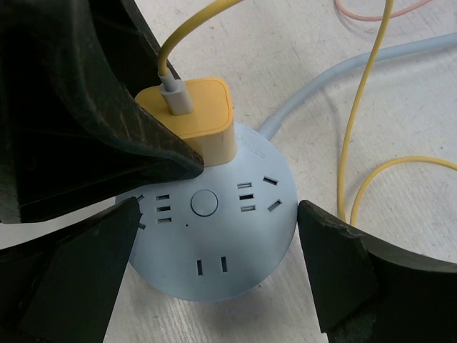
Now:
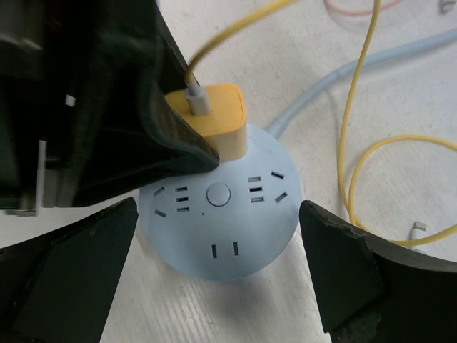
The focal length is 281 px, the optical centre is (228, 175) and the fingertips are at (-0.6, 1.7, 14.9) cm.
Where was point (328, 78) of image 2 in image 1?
[330, 88]
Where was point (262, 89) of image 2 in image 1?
[257, 97]
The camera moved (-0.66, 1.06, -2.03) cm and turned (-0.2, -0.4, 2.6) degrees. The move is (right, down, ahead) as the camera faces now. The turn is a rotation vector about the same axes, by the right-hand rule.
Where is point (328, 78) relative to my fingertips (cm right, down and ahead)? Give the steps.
Same point in image 1: (330, 88)
Lens distortion: small
Corrected for the turn = (330, 88) rotated by (0.2, 0.4, -2.6) degrees = (328, 82)
Parallax in y = 82 - 78 = 4 px, too small to triangulate
Depth by eye ≈ 21.4 cm
Right of the camera = (x - centre x) · depth / focal length = (328 - 228) · 21.4 / 281 = 7.6 cm
Down from the camera = (y - centre y) · depth / focal length = (78 - 175) · 21.4 / 281 = -7.4 cm
From the fingertips = (right, down, depth) - fingertips = (7.6, -7.4, 21.4) - (-0.6, 1.7, 14.9) = (8.2, -9.1, 6.5) cm
Between the fingers? no
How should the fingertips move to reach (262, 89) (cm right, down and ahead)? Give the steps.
Same point in image 1: (257, 97)
Lens distortion: small
Corrected for the turn = (257, 97) rotated by (0.2, 0.4, -2.6) degrees = (255, 95)
Parallax in x = 255 - 262 = -7 px, too small to triangulate
Depth by eye ≈ 21.5 cm
Right of the camera = (x - centre x) · depth / focal length = (262 - 228) · 21.5 / 281 = 2.6 cm
Down from the camera = (y - centre y) · depth / focal length = (89 - 175) · 21.5 / 281 = -6.6 cm
From the fingertips = (right, down, depth) - fingertips = (2.6, -6.6, 21.5) - (-0.6, 1.7, 14.9) = (3.2, -8.3, 6.6) cm
Between the fingers? no
